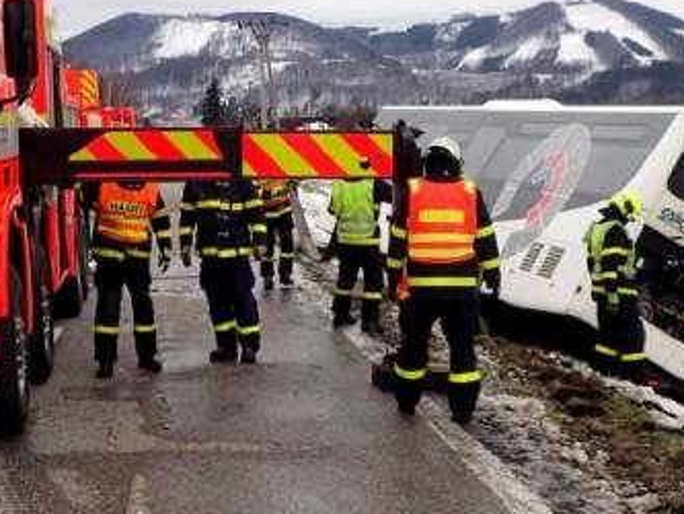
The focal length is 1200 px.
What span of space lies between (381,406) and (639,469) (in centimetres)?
198

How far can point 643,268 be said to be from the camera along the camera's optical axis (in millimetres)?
11812

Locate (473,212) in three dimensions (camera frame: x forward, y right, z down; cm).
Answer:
(764, 82, -28)

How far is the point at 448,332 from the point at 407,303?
34 cm

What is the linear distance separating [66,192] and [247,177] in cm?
407

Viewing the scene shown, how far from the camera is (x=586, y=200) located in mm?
12241

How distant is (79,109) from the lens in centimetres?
1314

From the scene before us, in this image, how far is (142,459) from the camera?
648cm

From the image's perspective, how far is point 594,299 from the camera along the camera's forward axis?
10411 millimetres

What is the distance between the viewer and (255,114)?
71.2m

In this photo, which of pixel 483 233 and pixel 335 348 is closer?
pixel 483 233

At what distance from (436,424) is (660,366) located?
4.34 m

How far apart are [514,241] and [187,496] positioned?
809cm

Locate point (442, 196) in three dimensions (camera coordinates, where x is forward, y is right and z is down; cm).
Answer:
(764, 63, -38)

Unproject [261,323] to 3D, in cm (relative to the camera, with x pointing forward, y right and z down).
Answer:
(1178, -79, 65)

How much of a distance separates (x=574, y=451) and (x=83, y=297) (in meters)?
7.70

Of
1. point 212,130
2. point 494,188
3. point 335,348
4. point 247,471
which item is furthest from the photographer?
point 494,188

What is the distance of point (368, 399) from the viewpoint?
320 inches

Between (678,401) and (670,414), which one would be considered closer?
(670,414)

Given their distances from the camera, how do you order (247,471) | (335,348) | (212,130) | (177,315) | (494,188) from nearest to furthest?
(247,471), (212,130), (335,348), (177,315), (494,188)

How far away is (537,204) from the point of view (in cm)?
1350

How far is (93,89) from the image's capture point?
1752 centimetres
